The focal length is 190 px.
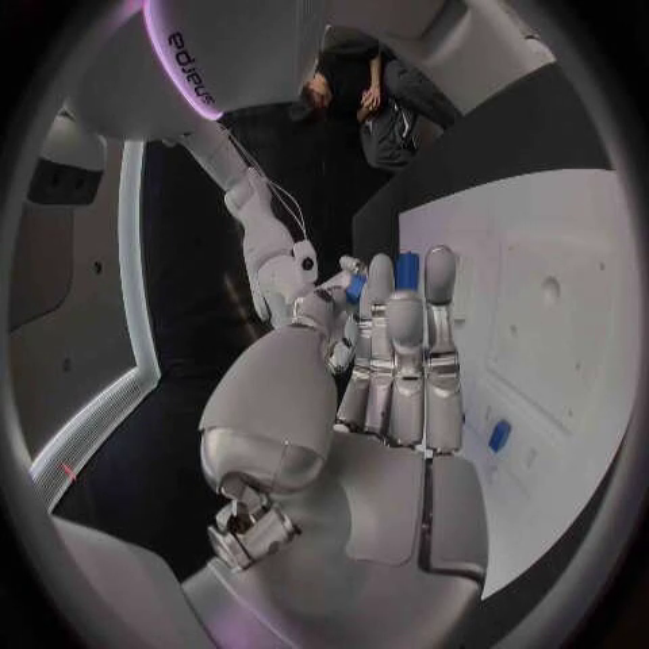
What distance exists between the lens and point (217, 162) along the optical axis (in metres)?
0.321

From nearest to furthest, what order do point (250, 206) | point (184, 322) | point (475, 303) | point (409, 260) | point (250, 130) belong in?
point (475, 303), point (409, 260), point (250, 206), point (250, 130), point (184, 322)

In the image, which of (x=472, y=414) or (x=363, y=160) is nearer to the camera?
(x=472, y=414)

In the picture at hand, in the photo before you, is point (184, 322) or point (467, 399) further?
point (184, 322)

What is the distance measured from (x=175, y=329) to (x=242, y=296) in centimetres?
78.5

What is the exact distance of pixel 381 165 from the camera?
1.041 metres

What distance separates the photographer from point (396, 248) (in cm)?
36.0

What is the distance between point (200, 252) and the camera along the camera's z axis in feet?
3.982

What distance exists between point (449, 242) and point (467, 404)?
0.565ft

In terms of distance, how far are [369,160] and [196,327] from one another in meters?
1.787

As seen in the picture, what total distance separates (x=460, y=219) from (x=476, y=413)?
0.190 meters

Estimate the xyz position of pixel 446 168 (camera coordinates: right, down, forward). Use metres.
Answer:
(0.163, -0.171, 0.181)

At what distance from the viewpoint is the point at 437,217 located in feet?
0.711

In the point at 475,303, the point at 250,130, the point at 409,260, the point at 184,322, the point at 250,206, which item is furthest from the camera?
the point at 184,322

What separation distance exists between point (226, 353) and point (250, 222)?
138.3 cm

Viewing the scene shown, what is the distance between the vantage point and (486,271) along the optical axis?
0.485ft

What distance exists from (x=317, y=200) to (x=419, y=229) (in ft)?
3.890

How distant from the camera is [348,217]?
129.8 cm

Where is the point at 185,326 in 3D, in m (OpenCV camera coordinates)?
(-1.302, 0.014, 1.371)

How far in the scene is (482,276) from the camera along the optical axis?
15.4 cm

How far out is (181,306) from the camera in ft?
4.303

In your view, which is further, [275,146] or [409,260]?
[275,146]

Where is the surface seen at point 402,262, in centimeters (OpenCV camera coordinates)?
(12.4, -8.2, 28.1)
